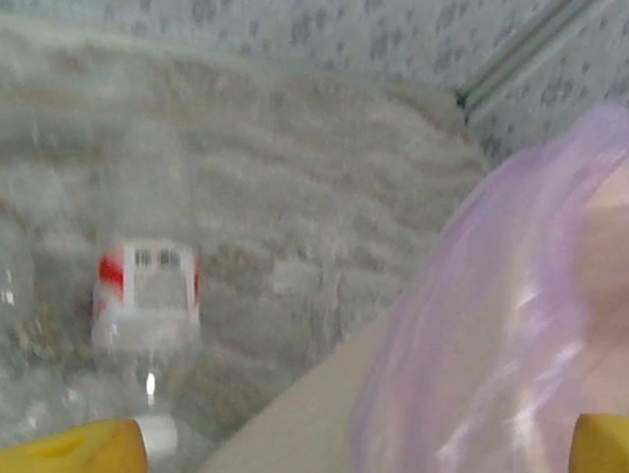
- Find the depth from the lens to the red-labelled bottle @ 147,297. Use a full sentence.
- Measured from the camera, the red-labelled bottle @ 147,297 is 37.1 cm away.
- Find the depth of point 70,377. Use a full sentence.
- Measured from the camera, point 70,377 is 38.6 cm away.
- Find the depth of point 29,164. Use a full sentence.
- Measured from the camera, point 29,164 is 44.2 cm away.
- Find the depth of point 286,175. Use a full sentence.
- Measured from the camera, point 286,175 is 57.5 cm away.
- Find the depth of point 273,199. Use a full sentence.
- Measured from the camera, point 273,199 is 55.1 cm away.
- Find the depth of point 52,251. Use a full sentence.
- Measured from the camera, point 52,251 is 42.0 cm away.
